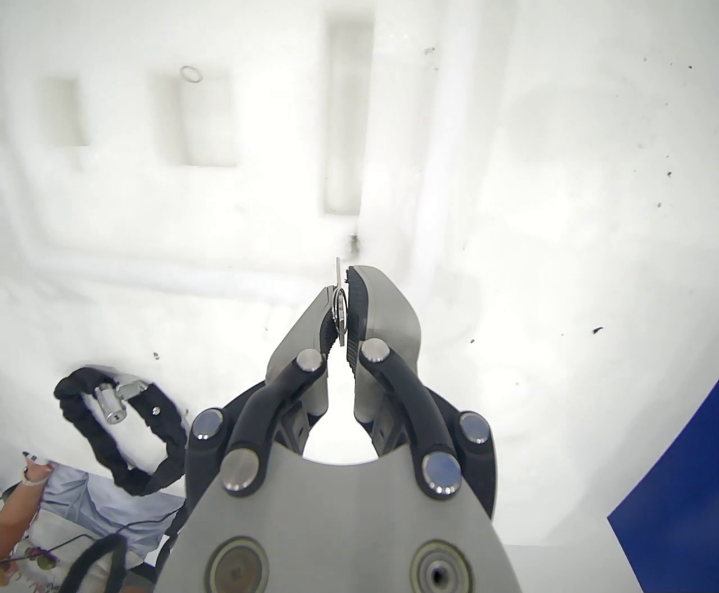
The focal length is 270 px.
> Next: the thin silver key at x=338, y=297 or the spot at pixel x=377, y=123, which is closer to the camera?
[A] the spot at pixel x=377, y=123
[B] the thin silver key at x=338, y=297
B
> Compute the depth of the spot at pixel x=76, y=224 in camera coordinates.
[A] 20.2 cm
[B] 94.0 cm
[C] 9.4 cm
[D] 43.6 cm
A
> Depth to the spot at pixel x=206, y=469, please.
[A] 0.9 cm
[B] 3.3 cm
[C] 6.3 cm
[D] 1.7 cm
C
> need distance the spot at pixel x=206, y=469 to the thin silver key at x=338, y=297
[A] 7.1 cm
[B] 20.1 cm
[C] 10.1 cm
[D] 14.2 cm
A
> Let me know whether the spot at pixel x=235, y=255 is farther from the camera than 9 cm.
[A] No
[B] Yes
B
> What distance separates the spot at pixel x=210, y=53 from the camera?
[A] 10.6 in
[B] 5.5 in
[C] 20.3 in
B
